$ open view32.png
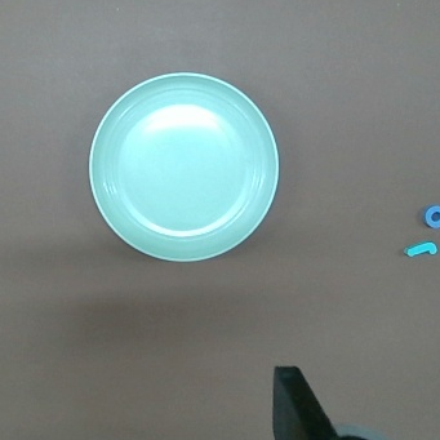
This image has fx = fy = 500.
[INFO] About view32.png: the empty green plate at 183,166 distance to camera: 21.4 in
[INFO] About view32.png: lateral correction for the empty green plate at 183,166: right: 1.4 in
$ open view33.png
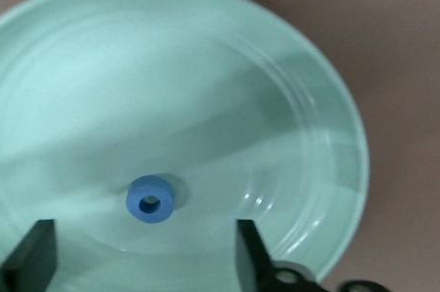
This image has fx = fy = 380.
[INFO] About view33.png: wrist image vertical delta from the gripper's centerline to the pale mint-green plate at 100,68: up: 2.8 in
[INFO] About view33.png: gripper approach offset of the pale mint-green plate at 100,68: 0.6 in
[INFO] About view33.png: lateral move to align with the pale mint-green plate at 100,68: left: 0.8 in
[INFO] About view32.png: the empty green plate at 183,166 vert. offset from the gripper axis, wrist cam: up: 2.0 in
